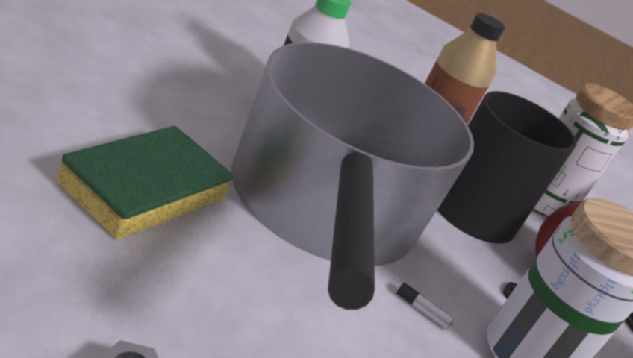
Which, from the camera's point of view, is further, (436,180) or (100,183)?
(436,180)

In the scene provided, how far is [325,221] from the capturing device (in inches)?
20.94

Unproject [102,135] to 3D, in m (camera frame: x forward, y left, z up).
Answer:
(0.571, 0.163, 0.033)

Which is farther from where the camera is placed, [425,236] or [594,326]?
[425,236]

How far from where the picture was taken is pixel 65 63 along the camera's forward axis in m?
0.633

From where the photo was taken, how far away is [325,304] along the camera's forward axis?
51.0 centimetres

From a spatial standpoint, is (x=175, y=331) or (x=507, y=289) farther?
(x=507, y=289)

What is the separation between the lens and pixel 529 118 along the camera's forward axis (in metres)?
0.677

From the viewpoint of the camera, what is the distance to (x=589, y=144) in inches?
26.88

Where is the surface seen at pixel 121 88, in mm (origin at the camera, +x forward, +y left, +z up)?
(635, 165, 77)

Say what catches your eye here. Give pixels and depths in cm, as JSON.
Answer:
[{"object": "mug", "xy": [506, 167], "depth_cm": 61.5}, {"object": "battery", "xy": [425, 306], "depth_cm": 53.6}]

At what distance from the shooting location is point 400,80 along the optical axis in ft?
2.108

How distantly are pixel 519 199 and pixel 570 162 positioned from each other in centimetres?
9.8

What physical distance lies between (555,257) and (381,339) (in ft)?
0.413

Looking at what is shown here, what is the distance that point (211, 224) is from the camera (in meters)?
0.534

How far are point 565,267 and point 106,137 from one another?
1.126ft

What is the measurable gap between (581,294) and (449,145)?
18.2 cm

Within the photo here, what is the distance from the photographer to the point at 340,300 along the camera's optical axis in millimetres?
349
